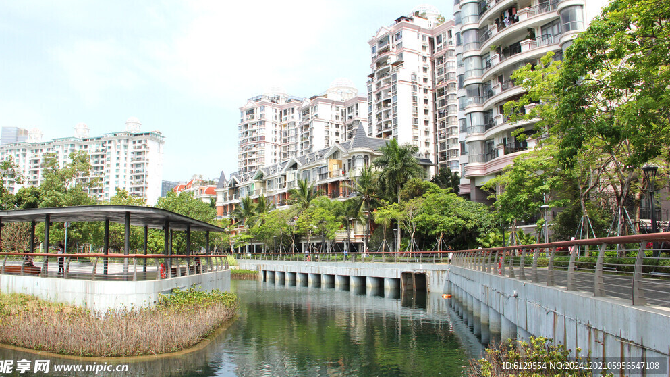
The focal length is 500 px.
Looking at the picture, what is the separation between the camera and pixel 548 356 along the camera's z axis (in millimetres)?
9341

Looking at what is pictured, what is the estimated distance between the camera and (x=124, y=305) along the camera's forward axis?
52.1ft

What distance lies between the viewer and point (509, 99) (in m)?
41.5

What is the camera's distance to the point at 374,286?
144 feet

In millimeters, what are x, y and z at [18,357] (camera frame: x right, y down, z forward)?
(-9093, 4839, 14240)

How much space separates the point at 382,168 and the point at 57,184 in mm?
36672

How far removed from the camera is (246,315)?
84.7ft

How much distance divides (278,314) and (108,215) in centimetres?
1110

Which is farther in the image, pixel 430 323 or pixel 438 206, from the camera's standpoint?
pixel 438 206

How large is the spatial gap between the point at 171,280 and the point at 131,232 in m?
37.0

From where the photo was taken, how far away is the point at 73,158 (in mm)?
52306

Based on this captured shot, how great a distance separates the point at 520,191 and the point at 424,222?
17.5m

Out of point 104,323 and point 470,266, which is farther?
point 470,266

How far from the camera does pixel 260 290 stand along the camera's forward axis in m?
42.6

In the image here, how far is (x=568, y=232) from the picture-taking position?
31258 mm

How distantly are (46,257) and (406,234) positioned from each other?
39823mm

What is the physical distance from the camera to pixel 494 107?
43.5 meters

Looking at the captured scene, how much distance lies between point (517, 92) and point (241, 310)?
27154 millimetres

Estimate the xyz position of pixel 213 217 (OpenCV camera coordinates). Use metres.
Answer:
(-15.47, 3.75, 63.38)

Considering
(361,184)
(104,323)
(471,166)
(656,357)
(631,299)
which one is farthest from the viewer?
(361,184)

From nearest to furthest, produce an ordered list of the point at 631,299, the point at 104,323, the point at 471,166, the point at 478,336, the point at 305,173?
1. the point at 631,299
2. the point at 104,323
3. the point at 478,336
4. the point at 471,166
5. the point at 305,173

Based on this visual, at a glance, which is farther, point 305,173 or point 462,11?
point 305,173

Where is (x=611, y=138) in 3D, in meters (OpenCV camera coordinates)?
(9.12, -1.66, 16.49)
